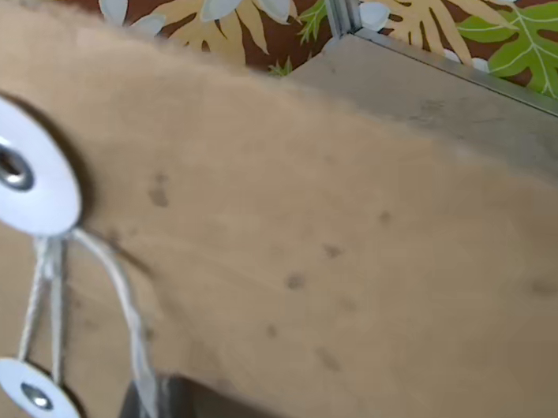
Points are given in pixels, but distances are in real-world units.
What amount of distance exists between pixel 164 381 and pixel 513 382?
0.175 feet

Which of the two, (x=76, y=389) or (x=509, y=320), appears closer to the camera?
(x=509, y=320)

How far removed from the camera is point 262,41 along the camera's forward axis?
86.6 cm

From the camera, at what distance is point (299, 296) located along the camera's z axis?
6.9 cm

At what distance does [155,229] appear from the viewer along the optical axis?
0.229 feet

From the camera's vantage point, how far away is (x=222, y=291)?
73mm

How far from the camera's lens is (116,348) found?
0.305 feet

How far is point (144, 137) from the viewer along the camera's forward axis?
0.06 m

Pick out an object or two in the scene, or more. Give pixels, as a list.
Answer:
- white string (124, 299)

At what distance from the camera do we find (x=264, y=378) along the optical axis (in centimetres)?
8.3

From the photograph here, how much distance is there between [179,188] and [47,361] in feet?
0.22

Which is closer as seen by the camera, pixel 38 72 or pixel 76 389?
pixel 38 72

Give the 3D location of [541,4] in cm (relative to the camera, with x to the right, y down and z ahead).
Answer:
(28.2, -21.8, 64.8)

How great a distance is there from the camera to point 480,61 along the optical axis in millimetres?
776

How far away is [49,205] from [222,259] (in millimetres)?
26

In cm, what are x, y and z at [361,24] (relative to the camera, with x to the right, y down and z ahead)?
(13.3, -29.5, 92.1)

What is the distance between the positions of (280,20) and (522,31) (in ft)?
1.12

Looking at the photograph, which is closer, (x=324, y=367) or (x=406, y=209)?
(x=406, y=209)
